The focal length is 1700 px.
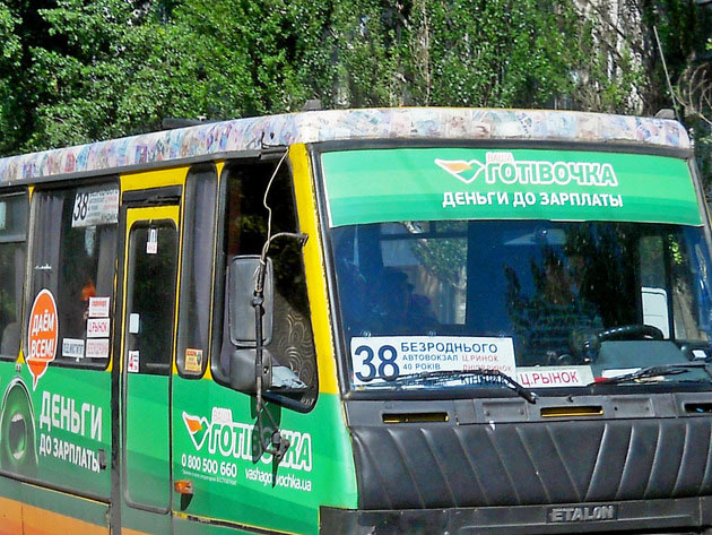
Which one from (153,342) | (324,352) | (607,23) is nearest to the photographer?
(324,352)

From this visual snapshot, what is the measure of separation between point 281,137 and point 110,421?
2.25 m

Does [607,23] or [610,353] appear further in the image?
[607,23]

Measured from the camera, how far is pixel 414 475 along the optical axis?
7.06 m

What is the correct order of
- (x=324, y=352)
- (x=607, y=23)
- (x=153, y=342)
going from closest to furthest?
(x=324, y=352) → (x=153, y=342) → (x=607, y=23)

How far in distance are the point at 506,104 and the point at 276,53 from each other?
4.83 meters

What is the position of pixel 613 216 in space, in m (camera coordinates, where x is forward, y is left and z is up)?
(7.93, -1.20, 0.24)

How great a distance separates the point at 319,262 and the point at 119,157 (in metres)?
2.41

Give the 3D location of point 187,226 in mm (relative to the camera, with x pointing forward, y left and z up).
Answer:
(8551, 847, 204)

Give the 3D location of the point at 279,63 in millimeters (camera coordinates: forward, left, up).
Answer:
(30665, 1370, 3652)

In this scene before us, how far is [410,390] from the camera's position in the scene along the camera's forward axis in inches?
285

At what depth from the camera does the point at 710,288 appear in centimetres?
796

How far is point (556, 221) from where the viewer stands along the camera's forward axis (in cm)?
779

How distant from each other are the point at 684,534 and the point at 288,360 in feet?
6.26

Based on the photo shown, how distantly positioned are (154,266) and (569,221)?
231cm

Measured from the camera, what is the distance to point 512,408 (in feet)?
23.8

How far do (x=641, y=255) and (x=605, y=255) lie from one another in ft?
0.63

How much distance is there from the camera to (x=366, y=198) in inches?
297

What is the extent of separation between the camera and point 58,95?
1413 inches

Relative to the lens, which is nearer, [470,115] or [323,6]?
[470,115]

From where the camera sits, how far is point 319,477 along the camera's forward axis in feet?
23.6

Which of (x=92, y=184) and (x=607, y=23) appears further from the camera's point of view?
(x=607, y=23)

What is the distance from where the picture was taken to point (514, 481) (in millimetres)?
7177
